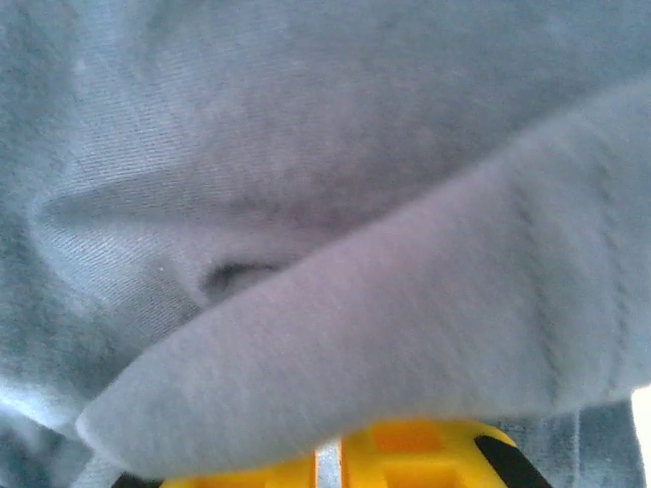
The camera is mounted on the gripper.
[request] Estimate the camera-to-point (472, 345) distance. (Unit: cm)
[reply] 7.1
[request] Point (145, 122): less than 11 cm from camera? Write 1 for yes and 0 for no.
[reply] 1
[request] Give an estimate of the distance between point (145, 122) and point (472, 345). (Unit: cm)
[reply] 8.0
